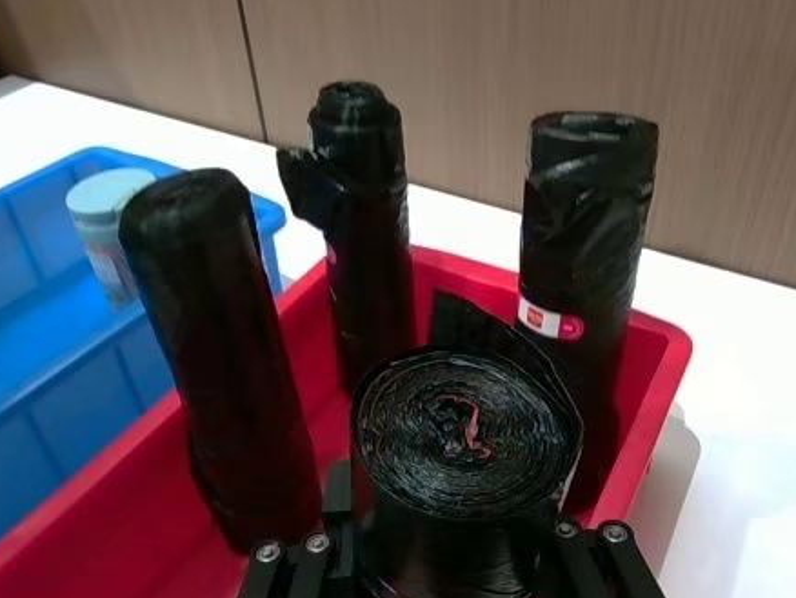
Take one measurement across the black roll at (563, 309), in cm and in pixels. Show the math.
Real size ≈ 4.2 cm
Endpoints: (521, 305), (627, 316)
Apparent size = sqrt((627 - 521)^2 + (316 - 305)^2) = 107 px
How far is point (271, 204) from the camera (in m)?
0.403
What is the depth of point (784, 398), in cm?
36.7
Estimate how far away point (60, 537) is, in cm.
24.7
